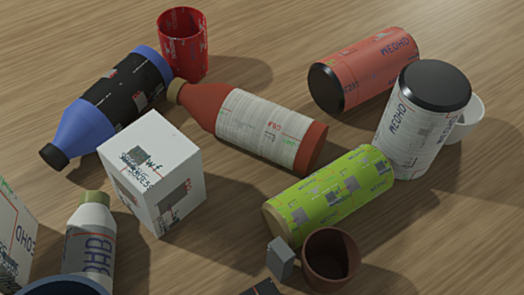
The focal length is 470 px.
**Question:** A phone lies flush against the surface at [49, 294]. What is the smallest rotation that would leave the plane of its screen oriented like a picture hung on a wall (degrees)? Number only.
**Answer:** 1

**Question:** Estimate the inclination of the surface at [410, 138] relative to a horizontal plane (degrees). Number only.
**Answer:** 90

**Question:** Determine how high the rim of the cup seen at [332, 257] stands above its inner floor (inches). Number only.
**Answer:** 2

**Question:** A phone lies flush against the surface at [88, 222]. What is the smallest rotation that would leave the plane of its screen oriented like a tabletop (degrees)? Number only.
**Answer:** 8

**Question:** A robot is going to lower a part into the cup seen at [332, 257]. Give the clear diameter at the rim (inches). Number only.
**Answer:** 2

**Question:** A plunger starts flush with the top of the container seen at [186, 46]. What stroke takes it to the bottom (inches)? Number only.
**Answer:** 3

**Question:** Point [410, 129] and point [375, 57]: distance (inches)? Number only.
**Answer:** 5

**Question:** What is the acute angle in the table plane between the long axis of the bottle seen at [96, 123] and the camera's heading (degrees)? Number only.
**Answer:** 29

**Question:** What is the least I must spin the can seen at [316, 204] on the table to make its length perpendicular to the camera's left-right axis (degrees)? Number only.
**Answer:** 52

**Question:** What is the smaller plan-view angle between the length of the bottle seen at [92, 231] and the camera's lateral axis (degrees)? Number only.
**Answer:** 84

